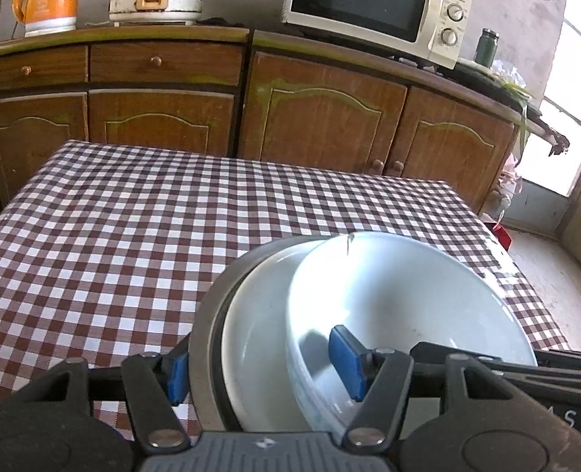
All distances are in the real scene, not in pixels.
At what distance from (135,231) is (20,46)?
2.202 ft

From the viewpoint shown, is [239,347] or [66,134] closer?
[239,347]

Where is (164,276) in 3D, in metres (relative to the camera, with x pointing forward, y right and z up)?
(0.365, -0.143, -0.045)

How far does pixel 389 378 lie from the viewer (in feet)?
0.278

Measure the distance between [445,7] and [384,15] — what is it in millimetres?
173

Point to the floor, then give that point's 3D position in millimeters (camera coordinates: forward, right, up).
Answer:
[551,259], at (1600, 1585, -107)

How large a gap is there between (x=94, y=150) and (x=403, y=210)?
0.610 metres

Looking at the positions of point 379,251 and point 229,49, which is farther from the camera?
point 229,49

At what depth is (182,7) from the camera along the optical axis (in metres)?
0.694

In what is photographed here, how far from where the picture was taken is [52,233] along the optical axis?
373 mm

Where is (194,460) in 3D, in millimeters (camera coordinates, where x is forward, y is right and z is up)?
(50, -17, -41)

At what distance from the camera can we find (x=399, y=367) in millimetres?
92

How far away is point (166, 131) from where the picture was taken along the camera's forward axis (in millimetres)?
754

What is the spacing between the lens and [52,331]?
0.876 feet

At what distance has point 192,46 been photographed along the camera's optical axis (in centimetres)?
64.6

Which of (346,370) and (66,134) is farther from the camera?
(66,134)

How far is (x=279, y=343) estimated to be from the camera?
11.7 cm

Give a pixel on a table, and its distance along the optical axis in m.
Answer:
(123, 240), 0.395 m

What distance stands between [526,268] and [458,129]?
1097 mm
